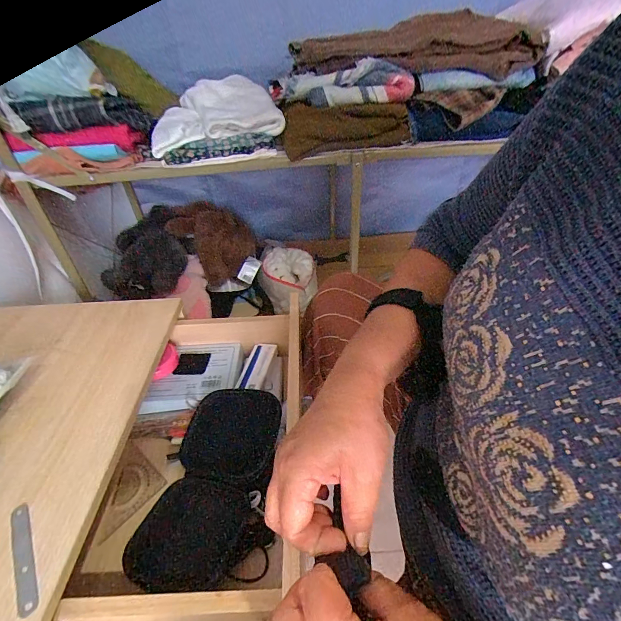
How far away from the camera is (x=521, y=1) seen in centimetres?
85.8

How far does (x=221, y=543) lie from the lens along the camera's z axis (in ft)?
1.421

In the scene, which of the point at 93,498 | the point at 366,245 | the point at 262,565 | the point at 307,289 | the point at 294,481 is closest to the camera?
the point at 294,481

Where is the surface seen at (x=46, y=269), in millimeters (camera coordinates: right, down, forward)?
(-581, -90, 764)

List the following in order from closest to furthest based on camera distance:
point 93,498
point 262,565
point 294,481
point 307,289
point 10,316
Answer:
point 294,481 → point 93,498 → point 262,565 → point 10,316 → point 307,289

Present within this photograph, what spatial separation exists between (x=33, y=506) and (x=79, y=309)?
36.1 cm

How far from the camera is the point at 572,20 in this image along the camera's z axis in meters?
0.643

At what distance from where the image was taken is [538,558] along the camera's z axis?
152 millimetres

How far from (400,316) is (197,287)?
784 mm

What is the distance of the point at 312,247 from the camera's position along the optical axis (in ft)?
4.142

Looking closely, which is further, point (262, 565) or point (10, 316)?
point (10, 316)

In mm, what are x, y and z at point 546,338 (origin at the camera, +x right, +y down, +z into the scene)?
(123, 15, 181)

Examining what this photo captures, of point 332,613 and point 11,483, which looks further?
point 11,483

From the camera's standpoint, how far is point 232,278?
104.1cm

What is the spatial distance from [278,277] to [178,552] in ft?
2.256

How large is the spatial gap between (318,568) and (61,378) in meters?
0.474

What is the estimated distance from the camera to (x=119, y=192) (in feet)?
3.354

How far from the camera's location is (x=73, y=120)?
2.070 ft

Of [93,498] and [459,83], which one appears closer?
[93,498]

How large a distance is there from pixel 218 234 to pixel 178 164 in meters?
0.400

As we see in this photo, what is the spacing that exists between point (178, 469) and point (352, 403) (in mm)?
389

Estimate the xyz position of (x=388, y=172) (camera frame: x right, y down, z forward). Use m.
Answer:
(0.239, -0.422, 1.062)

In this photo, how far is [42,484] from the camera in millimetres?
385
